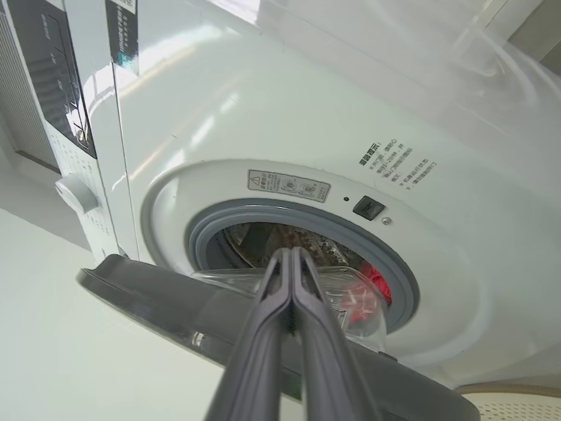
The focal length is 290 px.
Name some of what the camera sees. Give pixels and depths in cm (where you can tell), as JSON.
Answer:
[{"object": "door", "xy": [172, 298]}, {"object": "knob", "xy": [76, 193], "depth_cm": 35.4}]

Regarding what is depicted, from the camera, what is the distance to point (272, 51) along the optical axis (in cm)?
16.6

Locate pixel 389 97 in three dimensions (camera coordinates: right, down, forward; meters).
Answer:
(0.063, -0.065, 0.164)

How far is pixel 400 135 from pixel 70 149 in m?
0.34

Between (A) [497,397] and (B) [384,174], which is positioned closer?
(B) [384,174]

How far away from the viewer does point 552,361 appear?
289mm

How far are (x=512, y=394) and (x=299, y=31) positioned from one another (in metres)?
0.48

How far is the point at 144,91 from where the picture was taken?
221 millimetres

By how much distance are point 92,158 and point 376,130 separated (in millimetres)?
302

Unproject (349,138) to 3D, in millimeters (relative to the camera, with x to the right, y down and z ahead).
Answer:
(46, -48, 190)

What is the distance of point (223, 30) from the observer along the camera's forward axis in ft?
0.55

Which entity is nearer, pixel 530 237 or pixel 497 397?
pixel 530 237

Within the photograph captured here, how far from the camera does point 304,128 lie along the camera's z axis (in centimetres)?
19.7

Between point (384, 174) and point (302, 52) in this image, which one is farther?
point (384, 174)

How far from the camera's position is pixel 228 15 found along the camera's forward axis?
0.526 ft

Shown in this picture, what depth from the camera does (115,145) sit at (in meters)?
0.28

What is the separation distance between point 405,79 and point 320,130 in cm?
5.9

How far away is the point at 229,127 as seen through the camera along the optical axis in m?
0.22
